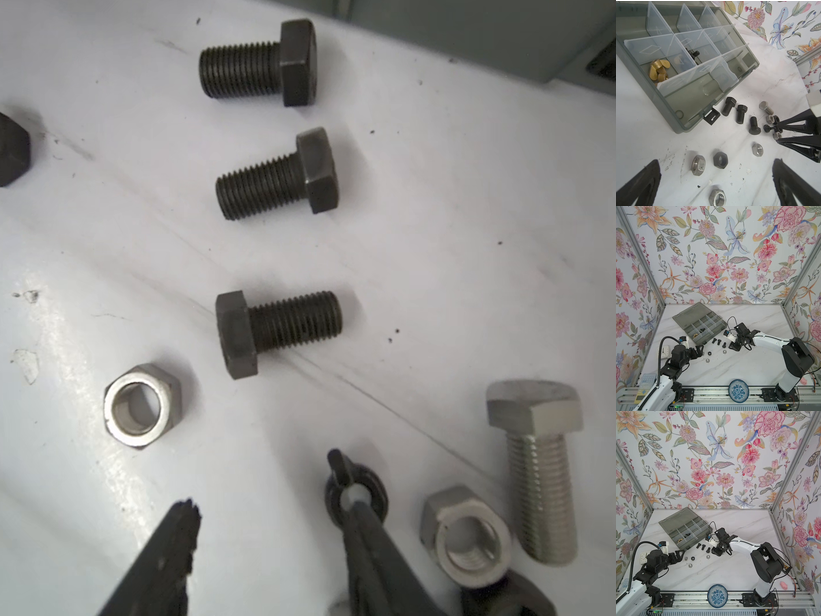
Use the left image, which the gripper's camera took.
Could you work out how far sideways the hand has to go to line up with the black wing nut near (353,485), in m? Right by 0.031m
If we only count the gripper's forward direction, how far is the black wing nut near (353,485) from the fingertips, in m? 0.028m
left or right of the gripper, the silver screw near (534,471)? Right
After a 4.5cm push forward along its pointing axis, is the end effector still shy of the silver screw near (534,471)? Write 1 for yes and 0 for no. 0
